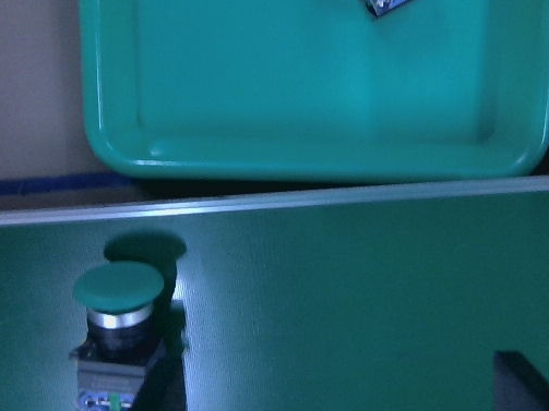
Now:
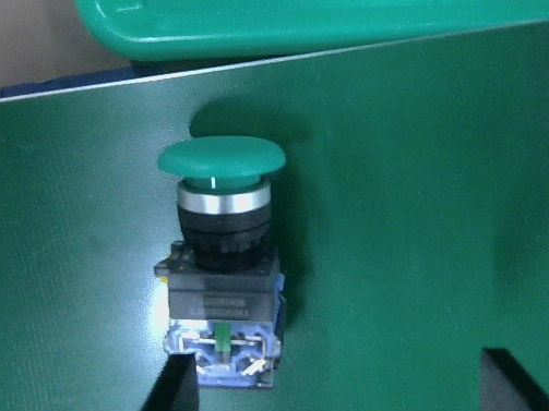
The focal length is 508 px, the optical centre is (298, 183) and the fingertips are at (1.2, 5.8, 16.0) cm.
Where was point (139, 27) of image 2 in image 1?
[135, 150]
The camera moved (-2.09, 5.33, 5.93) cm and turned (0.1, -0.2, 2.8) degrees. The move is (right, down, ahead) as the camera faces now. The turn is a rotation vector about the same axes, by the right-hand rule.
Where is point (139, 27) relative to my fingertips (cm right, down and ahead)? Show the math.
Match in image 1: (135, 150)
Lens distortion: small
With the camera's turn undone = (135, 150) rotated by (-0.1, 0.2, -2.8) degrees = (136, 159)
Parallax in y = 159 - 27 = 132 px
Pixels from centre = 159 - 183 = -24 px
Depth = (focal length × move down - pixels from centre × move ahead) / parallax = (508 × 5.33 - (-24) × 5.93) / 132 = (2707.64 - (-142.32)) / 132 = 2849.96 / 132 = 21.6 cm
Right of the camera = (x - centre x) × depth / focal length = (139 - 298) × 21.6 / 508 = -6.8 cm
Down from the camera = (y - centre y) × depth / focal length = (27 - 183) × 21.6 / 508 = -6.6 cm
From the fingertips = (right, down, depth) - fingertips = (-6.8, -6.6, 21.6) - (1.2, 5.8, 16.0) = (-8.0, -12.4, 5.6) cm
Between the fingers? no
